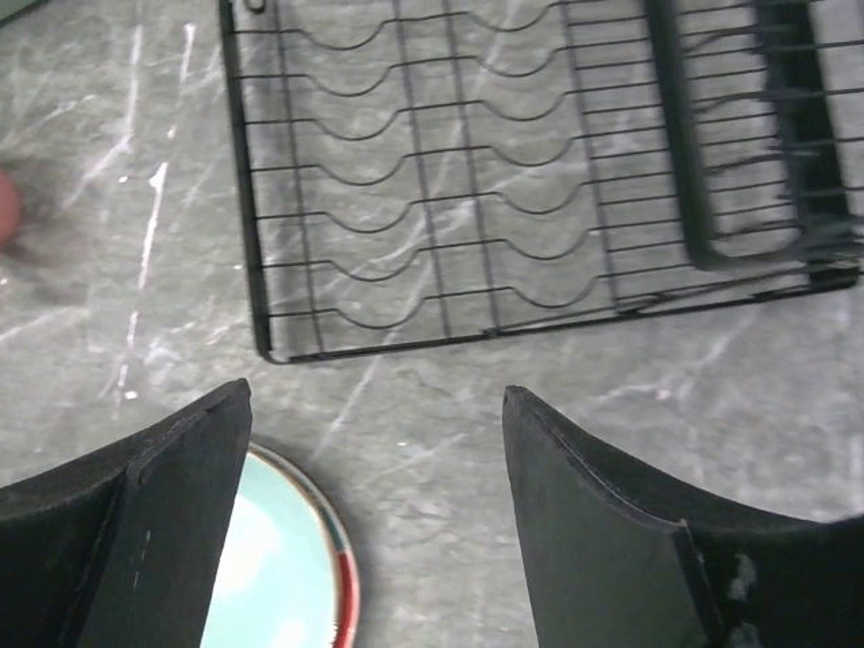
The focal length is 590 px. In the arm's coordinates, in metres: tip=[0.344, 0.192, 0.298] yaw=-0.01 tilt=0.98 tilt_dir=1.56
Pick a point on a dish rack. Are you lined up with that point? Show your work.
Dish rack: pixel (554, 165)
Going straight down, the gripper lands at: (386, 388)
Error right in the image ≈ 0.129 m
Error up in the image ≈ 0.174 m
Image right, in the arm's axes = (cos(yaw), sin(yaw)) = (cos(-0.01), sin(-0.01)) = (1.000, -0.010)
Image up, in the arm's axes = (-sin(yaw), cos(yaw)) = (0.010, 1.000)
Move = error right * image right + error up * image up = 0.129 * (1.000, -0.010) + 0.174 * (0.010, 1.000) = (0.131, 0.173) m
New position = tip + move = (0.344, 0.192) + (0.131, 0.173) = (0.475, 0.365) m
Distance to move = sqrt(0.131^2 + 0.173^2) = 0.217 m
Lined up (within 0.02 m)? 0.217 >= 0.02, so no
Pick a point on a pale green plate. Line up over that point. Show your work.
Pale green plate: pixel (276, 606)
Going straight down, the gripper lands at: (386, 388)
Error right in the image ≈ -0.072 m
Error up in the image ≈ -0.142 m
Image right, in the arm's axes = (cos(yaw), sin(yaw)) = (cos(-0.01), sin(-0.01)) = (1.000, -0.010)
Image up, in the arm's axes = (-sin(yaw), cos(yaw)) = (0.010, 1.000)
Move = error right * image right + error up * image up = -0.072 * (1.000, -0.010) + (-0.142) * (0.010, 1.000) = (-0.073, -0.141) m
New position = tip + move = (0.344, 0.192) + (-0.073, -0.141) = (0.271, 0.051) m
Distance to move = sqrt((-0.073)^2 + (-0.141)^2) = 0.159 m
Lined up before the move (within 0.02 m)? 0.159 >= 0.02, so no
